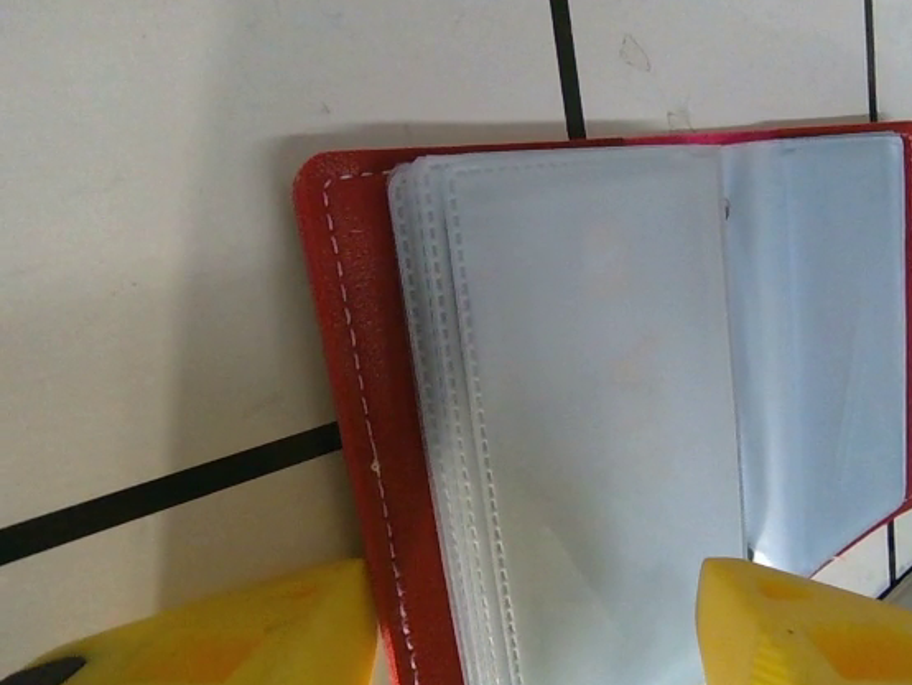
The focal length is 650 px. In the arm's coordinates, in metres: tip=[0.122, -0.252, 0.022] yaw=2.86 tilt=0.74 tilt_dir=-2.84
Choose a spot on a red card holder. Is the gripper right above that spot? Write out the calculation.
Red card holder: pixel (642, 397)
Spot straight below the gripper: (522, 582)
Offset right in the image ~ 0.025 m
Offset up in the image ~ 0.025 m
Image right, in the arm's axes = (cos(yaw), sin(yaw)) = (cos(2.86), sin(2.86)) = (-0.961, 0.278)
Image up, in the arm's axes = (-sin(yaw), cos(yaw)) = (-0.278, -0.961)
Move = offset right * image right + offset up * image up = 0.025 * (-0.961, 0.278) + 0.025 * (-0.278, -0.961) = (-0.031, -0.017) m
Goal = tip + move = (0.122, -0.252) + (-0.031, -0.017) = (0.091, -0.269) m
Distance to move = sqrt((-0.031)**2 + (-0.017)**2) = 0.035 m
Lined up (within 0.02 m)? 0.035 >= 0.02, so no
